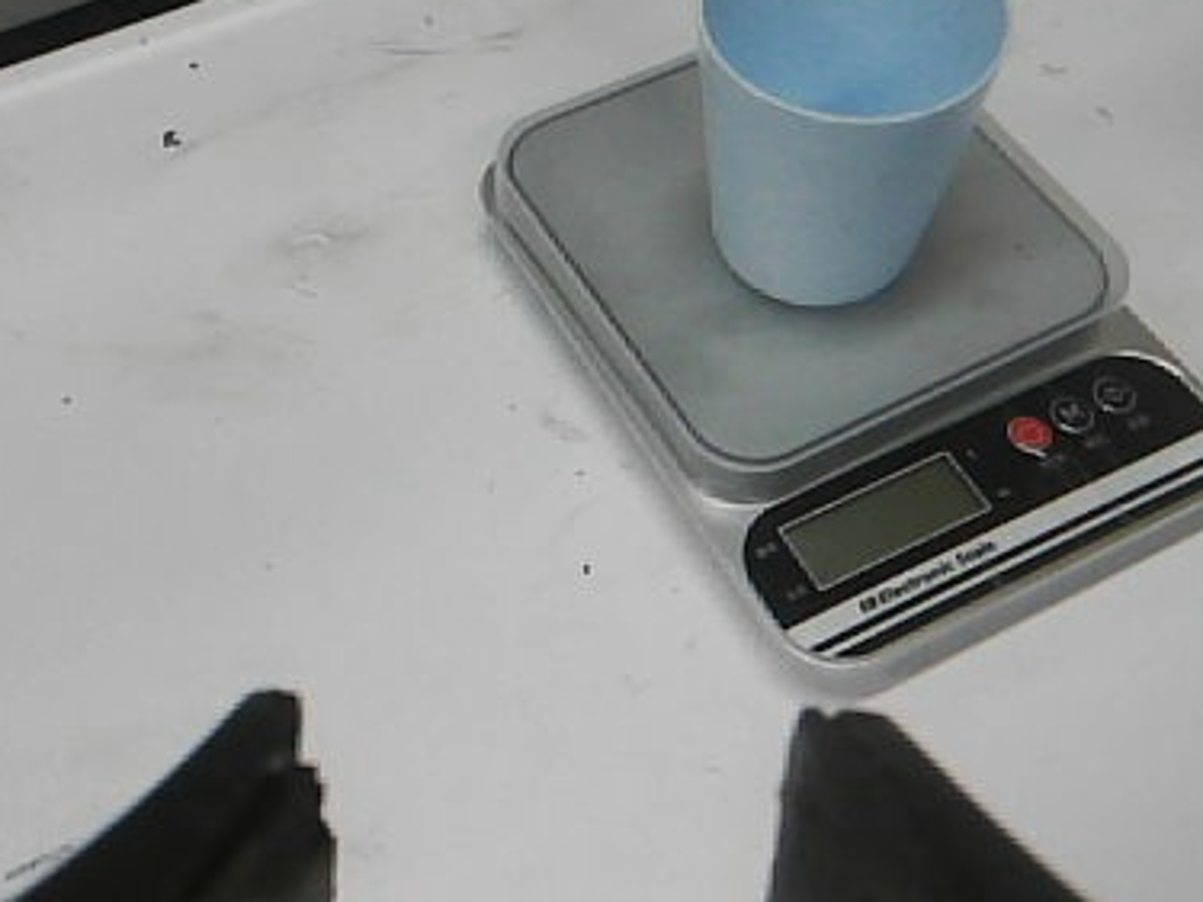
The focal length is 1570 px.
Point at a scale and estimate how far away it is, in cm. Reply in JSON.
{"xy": [912, 463], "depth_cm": 42.4}
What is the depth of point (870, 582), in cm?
40.5
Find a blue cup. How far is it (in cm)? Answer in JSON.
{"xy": [854, 30], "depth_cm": 42.0}
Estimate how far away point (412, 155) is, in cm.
52.4
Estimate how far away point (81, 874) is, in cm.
9.0
